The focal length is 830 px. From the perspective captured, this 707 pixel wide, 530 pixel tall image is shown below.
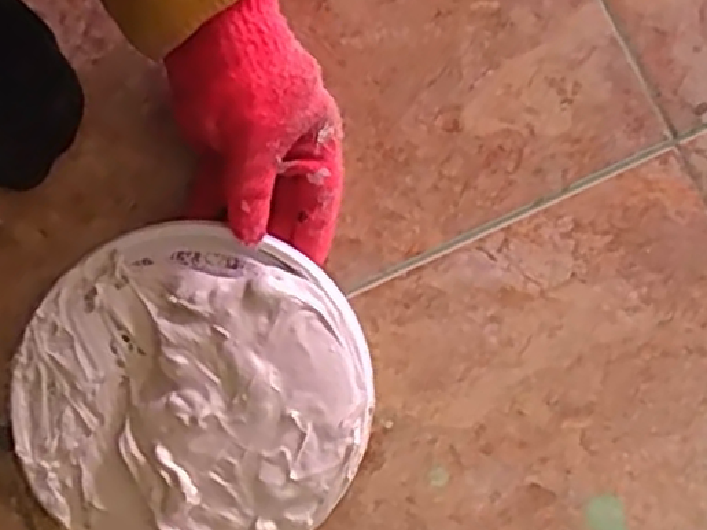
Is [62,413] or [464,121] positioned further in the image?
[464,121]

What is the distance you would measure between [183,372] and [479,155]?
19.9 centimetres

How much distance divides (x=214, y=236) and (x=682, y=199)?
26.0 centimetres

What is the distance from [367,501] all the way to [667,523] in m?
0.162

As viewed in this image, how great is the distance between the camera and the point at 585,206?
0.463 metres

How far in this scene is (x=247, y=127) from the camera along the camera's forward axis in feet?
1.307

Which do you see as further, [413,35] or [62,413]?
[413,35]

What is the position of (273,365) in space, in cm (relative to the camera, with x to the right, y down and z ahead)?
(-3.8, 4.9, 41.0)

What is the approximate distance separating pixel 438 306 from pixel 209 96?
0.163 meters

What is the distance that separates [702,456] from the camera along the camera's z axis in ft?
1.449

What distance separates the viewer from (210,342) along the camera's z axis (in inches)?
16.28

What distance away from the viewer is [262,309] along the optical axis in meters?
0.414

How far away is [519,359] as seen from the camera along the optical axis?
450mm

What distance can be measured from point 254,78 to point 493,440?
223 millimetres

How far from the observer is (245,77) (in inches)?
15.58

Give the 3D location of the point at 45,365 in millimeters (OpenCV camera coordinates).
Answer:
(-151, 50, 425)

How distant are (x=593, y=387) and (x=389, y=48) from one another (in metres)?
0.222

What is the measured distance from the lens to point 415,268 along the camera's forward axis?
45.9 cm

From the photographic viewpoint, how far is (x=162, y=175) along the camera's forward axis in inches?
18.24

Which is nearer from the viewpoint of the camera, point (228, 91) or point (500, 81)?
point (228, 91)

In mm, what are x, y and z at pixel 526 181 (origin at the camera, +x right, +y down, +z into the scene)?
(98, -47, 466)
